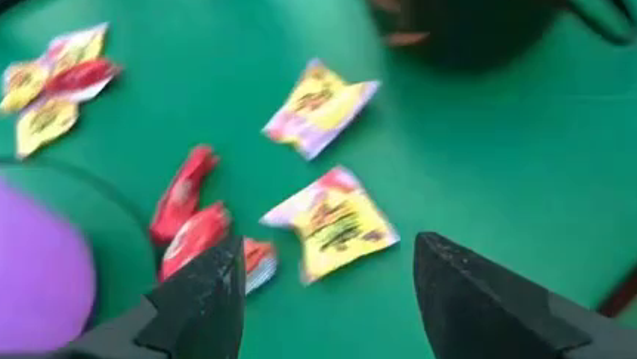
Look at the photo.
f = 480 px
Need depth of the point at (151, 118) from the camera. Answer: 46.1 cm
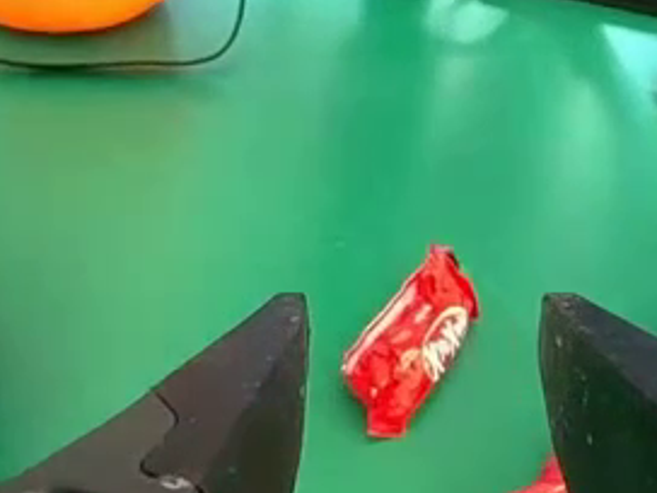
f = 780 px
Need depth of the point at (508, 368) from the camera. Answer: 31.9 cm
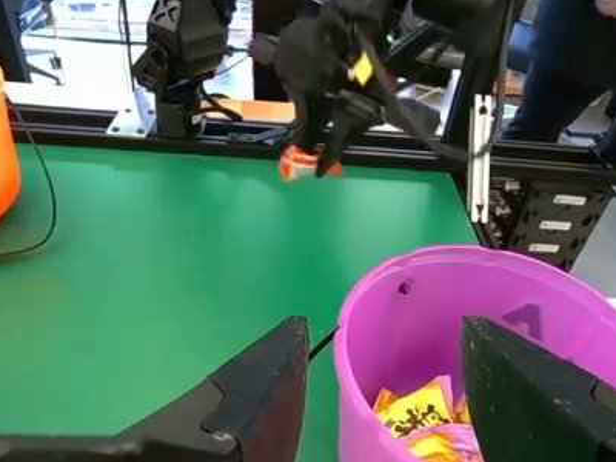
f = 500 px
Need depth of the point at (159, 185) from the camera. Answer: 57.9 cm
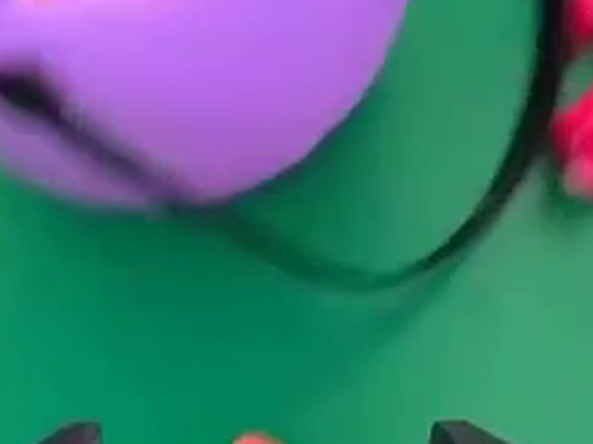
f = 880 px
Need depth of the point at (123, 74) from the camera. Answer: 17.1 cm
